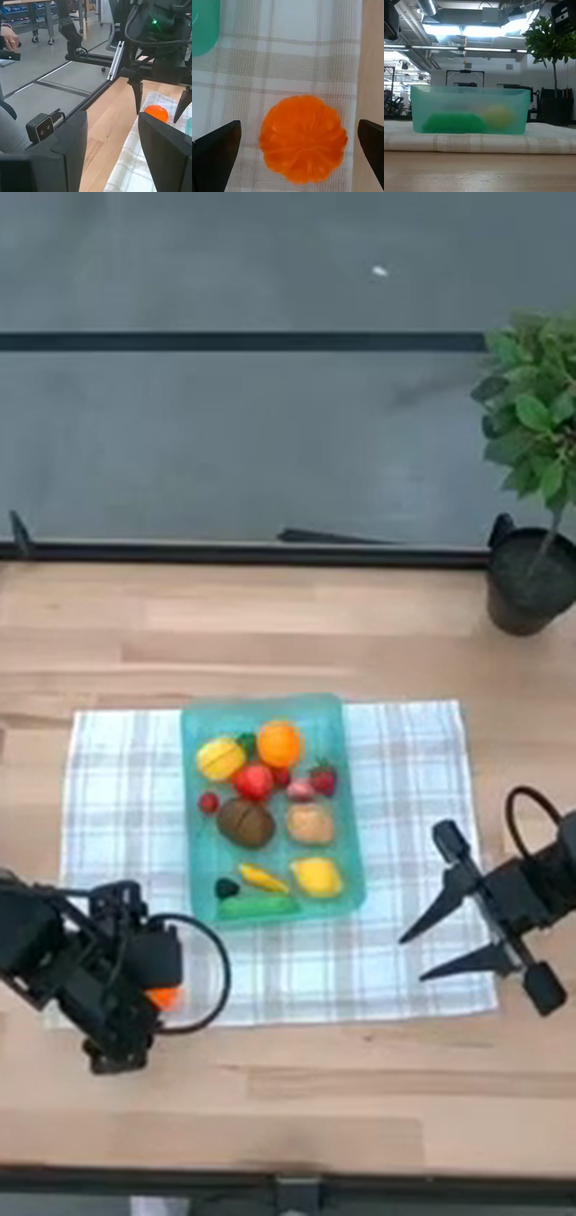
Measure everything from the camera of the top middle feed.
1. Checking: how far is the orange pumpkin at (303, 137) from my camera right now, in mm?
It's roughly 91 mm from the lens.
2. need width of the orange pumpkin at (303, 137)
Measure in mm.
I'd say 49 mm.
